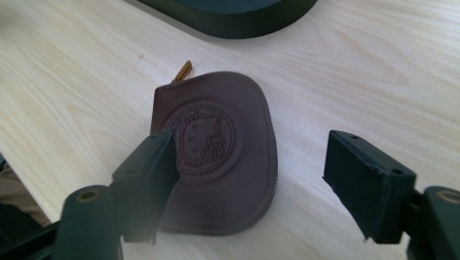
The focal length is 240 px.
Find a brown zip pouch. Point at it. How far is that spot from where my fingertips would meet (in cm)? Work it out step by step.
Where the fingertips would meet: pixel (248, 143), depth ≈ 11.2 cm
Brown zip pouch: pixel (212, 106), depth ≈ 16.1 cm
Ahead = object depth − fingertip depth = 16.1 − 11.2 = 4.9 cm
Right of the fingertips ≈ -2.1 cm
Down from the fingertips ≈ -2.2 cm
Straight-line distance = √(ahead² + right² + down²) = √(4.9² + (-2.1)² + (-2.2)²) = 5.8 cm
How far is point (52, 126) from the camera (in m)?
0.218
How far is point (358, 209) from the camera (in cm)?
8.0
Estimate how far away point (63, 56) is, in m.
0.248
